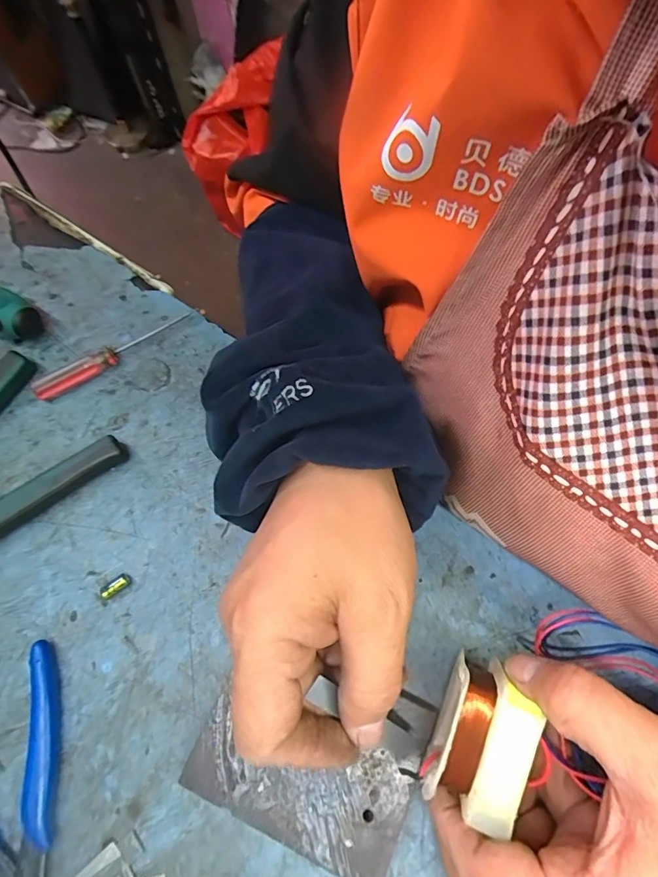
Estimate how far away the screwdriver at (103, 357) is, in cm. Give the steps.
Opposite edges: (33, 393), (191, 313)
True span across the line of sight ~ 12.3 cm
Span in pixels = sqrt((191 - 33)**2 + (393 - 313)**2) = 177 px
Focal length ~ 470 px
Distance from the camera = focal length * true span / span in pixels = 470 * 12.3 / 177 = 32.7 cm
